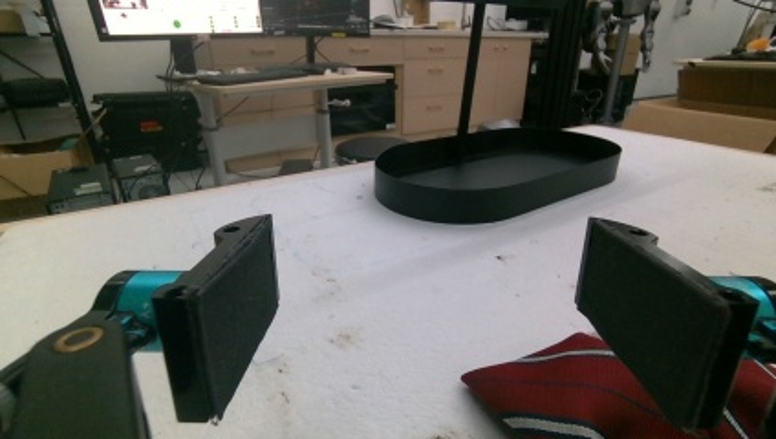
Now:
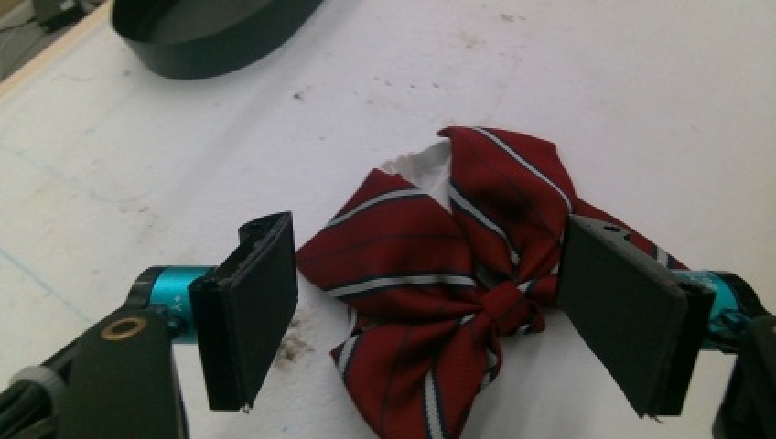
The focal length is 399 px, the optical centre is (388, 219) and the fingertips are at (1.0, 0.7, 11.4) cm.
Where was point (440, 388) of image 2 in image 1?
out of view
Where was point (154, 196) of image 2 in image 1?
[344, 275]
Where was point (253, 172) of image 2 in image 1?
[440, 293]
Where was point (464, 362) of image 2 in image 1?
out of view
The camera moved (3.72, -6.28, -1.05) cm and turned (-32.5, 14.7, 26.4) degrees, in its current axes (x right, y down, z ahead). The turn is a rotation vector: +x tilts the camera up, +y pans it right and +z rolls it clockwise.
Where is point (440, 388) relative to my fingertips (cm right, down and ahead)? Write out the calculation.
In image 1: out of view, so can't triangulate
Estimated depth ≈ 13.6 cm
Right of the camera = (x - centre x) · depth / focal length = (440 - 388) · 13.6 / 399 = 1.8 cm
Down from the camera = (y - centre y) · depth / focal length = (388 - 219) · 13.6 / 399 = 5.8 cm
Offset = (right, down, depth) - fingertips = (1.8, 5.8, 13.6) - (1.0, 0.7, 11.4) = (0.8, 5.1, 2.2) cm
Would the fingertips close on that exact spot? no
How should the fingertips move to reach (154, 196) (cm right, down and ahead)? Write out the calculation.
In image 1: (344, 275)
Lens distortion: small
With the camera's turn undone = (344, 275) rotated by (32.5, -14.7, -26.4) degrees = (206, 85)
Disparity in y = 85 - 196 = -111 px
Pixels from centre = 85 - 219 = -134 px
Depth = (focal length · move down - pixels from centre · move ahead) / disparity = (399 · (-6.28) - (-134) · (-1.05)) / (-111) = (-2505.72 - 140.7) / (-111) = -2646.42 / (-111) = 23.8 cm
Right of the camera = (x - centre x) · depth / focal length = (154 - 388) · 23.8 / 399 = -14.0 cm
Down from the camera = (y - centre y) · depth / focal length = (196 - 219) · 23.8 / 399 = -1.4 cm
Offset = (right, down, depth) - fingertips = (-14.0, -1.4, 23.8) - (1.0, 0.7, 11.4) = (-15.0, -2.1, 12.4) cm
Would the fingertips close on that exact spot? no
